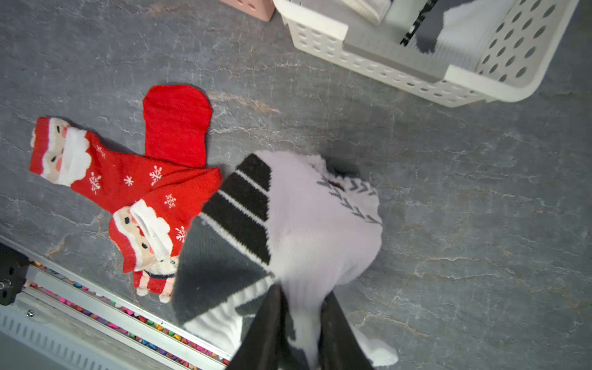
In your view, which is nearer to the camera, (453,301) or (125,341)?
(453,301)

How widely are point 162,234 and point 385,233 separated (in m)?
0.272

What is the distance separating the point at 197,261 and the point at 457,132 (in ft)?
0.930

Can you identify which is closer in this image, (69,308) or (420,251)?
(420,251)

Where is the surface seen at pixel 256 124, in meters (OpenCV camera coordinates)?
(-0.050, -0.063, 0.252)

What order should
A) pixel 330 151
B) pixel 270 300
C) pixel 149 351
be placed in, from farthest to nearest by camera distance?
pixel 149 351 > pixel 330 151 > pixel 270 300

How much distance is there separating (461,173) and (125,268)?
1.386 feet

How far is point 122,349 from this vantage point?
0.290 m

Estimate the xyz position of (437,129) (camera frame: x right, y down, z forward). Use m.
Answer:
(0.162, -0.055, 0.239)

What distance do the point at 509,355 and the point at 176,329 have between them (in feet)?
1.413

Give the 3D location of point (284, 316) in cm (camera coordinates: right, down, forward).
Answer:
(-0.5, 4.9, 8.0)

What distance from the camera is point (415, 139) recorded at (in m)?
0.241

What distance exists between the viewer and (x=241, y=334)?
0.093 metres

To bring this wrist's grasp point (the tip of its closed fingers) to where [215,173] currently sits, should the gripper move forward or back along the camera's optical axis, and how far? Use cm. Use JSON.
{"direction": "forward", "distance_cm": 15.2}

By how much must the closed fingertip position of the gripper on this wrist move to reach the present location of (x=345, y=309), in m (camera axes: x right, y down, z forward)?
(0.061, 0.104, 0.170)

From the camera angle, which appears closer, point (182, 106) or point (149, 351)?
point (182, 106)

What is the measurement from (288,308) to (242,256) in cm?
2.7

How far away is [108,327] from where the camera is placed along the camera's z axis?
0.965ft

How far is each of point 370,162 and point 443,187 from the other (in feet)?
0.294

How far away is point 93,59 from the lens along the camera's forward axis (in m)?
0.259

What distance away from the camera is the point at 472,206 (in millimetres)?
244

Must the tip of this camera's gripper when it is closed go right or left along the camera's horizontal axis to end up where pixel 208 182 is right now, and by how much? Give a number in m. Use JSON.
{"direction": "left", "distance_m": 0.106}

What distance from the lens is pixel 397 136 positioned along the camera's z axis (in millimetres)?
242

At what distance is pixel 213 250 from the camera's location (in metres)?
0.093

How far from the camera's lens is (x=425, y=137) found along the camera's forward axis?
9.46 inches

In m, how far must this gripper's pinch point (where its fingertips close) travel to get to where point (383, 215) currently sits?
0.188

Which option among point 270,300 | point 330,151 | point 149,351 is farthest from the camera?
point 149,351
